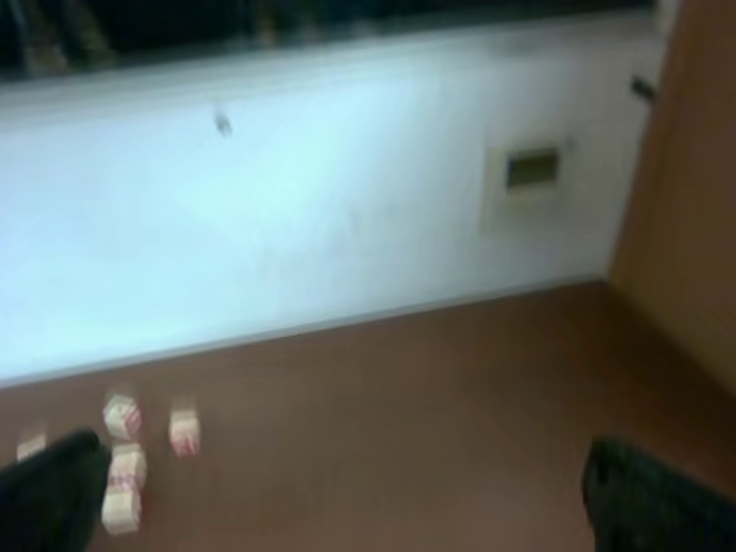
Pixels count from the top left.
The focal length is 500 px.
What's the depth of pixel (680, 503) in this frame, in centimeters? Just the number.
7.1
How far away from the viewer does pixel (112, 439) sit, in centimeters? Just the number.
61.6
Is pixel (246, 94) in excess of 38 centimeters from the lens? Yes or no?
yes
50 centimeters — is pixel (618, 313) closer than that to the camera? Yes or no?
no
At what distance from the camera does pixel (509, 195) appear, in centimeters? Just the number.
72.1
